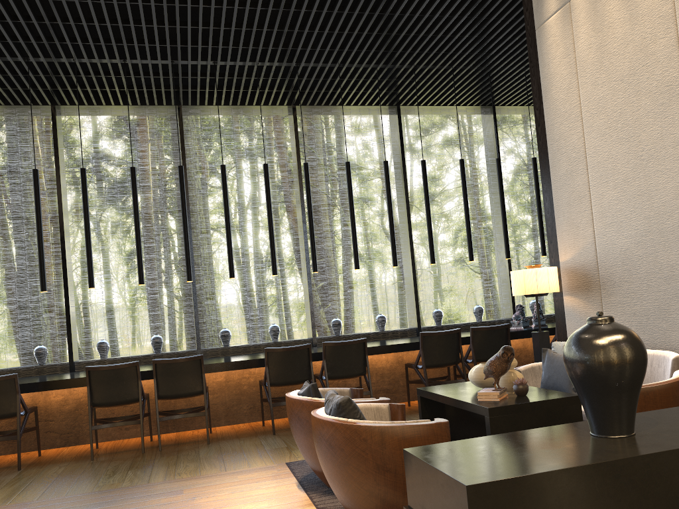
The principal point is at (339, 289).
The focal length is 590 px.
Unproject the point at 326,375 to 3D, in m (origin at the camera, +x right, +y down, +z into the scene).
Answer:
(-0.13, 0.85, 5.80)

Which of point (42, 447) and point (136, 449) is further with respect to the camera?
point (42, 447)

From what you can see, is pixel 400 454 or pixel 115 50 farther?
pixel 115 50

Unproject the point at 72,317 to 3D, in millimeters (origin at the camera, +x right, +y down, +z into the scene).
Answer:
(-3284, 343, 7222)

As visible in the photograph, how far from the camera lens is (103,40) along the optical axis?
18.7 feet

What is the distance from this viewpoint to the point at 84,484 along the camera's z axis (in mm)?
4348

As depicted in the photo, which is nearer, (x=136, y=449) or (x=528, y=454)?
(x=528, y=454)

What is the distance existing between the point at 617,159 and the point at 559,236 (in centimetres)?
89

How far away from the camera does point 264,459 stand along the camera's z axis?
4.63m

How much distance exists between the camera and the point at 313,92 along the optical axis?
7.50 metres

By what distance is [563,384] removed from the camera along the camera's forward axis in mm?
4024

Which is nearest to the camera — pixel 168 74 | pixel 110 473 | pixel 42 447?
pixel 110 473

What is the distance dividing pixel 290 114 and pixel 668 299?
18.6 ft

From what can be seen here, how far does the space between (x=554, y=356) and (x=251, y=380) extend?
11.0 ft

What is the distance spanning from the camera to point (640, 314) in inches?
163

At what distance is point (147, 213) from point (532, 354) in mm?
15814

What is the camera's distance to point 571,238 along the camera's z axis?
4.81 metres

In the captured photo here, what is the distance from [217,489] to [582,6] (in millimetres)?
4437

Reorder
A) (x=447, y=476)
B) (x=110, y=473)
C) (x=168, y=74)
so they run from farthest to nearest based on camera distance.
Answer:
(x=168, y=74)
(x=110, y=473)
(x=447, y=476)

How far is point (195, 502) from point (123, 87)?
5306 millimetres

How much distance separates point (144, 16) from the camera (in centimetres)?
541

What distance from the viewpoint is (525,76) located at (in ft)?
24.6

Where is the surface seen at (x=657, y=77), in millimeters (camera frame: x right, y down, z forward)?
(2080, -1384, 3841)
